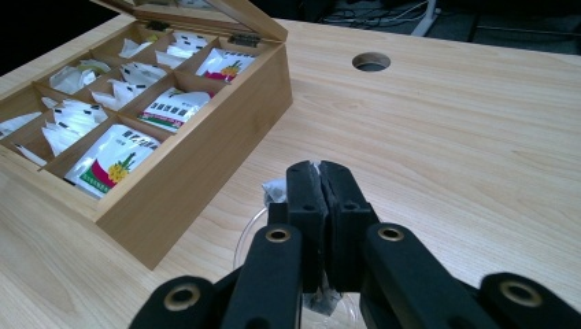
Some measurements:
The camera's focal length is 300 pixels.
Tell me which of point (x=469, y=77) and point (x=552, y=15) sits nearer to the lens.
point (x=469, y=77)
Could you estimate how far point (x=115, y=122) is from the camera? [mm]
251 millimeters
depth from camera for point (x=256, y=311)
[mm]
49 millimeters
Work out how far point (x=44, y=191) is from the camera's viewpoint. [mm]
201 millimeters
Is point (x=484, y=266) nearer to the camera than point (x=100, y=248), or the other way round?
point (x=484, y=266)
